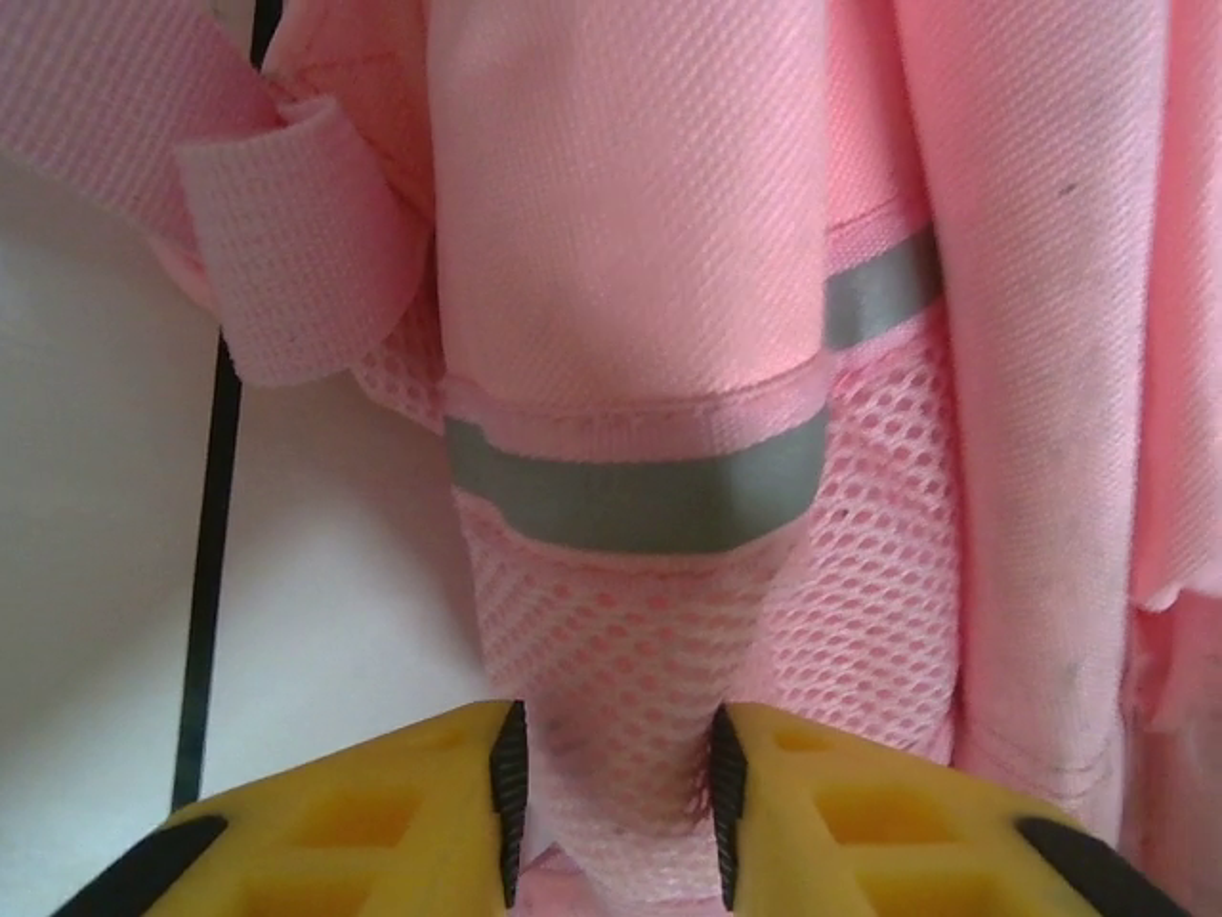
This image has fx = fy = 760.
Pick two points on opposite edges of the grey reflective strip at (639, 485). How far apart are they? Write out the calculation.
Real size: about 4.3 cm
Endpoints: (461, 488), (818, 482)
Apparent size = sqrt((818 - 461)^2 + (488 - 482)^2) = 357 px
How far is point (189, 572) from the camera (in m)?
0.105
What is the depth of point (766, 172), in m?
0.073
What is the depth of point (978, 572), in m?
0.109
